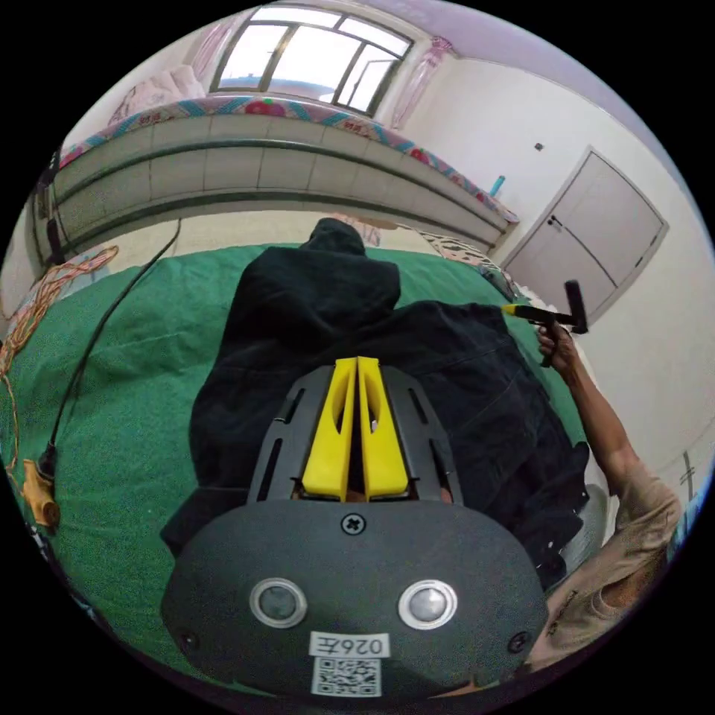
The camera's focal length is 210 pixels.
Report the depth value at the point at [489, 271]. 63.4 cm.
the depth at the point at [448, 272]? 46.9 cm.
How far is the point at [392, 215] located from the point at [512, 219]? 152.6 cm.
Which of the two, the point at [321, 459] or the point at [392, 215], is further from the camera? The point at [392, 215].
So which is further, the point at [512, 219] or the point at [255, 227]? The point at [512, 219].
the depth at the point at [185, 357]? 17.2 cm.
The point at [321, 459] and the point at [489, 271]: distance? 82.9 cm.
